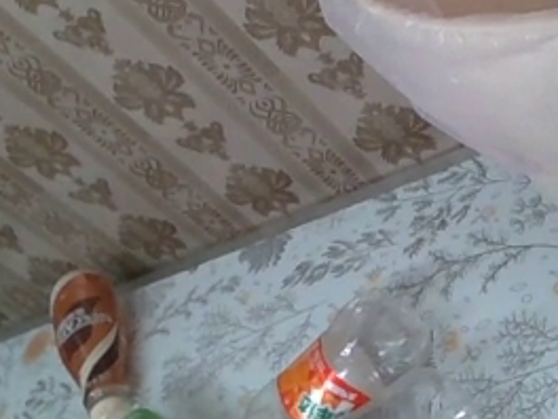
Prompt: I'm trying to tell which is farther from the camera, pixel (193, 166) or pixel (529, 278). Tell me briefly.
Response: Ranking pixel (193, 166) and pixel (529, 278) by depth, the farther comes out as pixel (193, 166).

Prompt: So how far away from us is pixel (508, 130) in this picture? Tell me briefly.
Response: From where the picture was taken, pixel (508, 130) is about 211 mm away.

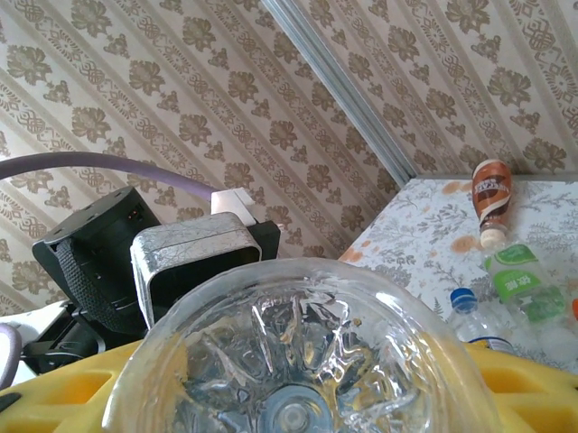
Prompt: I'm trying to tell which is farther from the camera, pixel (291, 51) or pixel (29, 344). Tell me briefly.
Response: Ranking pixel (291, 51) and pixel (29, 344) by depth, the farther comes out as pixel (291, 51).

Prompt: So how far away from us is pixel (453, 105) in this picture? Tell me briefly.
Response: From where the picture was taken, pixel (453, 105) is about 640 mm away.

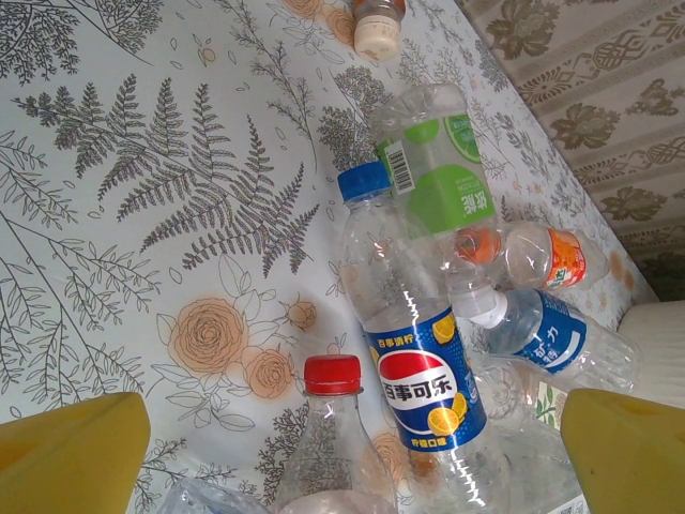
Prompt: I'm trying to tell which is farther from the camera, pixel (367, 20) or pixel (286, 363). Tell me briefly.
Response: Ranking pixel (367, 20) and pixel (286, 363) by depth, the farther comes out as pixel (367, 20).

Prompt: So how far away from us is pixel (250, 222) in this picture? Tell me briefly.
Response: From where the picture was taken, pixel (250, 222) is about 241 mm away.

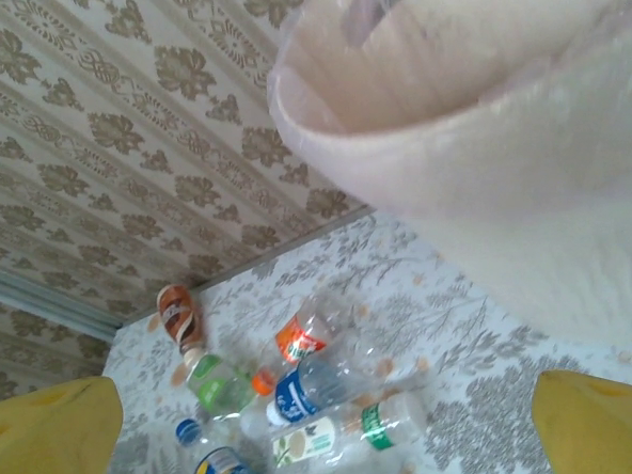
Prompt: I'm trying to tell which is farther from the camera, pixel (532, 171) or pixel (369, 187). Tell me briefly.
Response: Ranking pixel (532, 171) and pixel (369, 187) by depth, the farther comes out as pixel (369, 187).

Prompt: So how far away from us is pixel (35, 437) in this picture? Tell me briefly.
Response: From where the picture was taken, pixel (35, 437) is about 68 mm away.

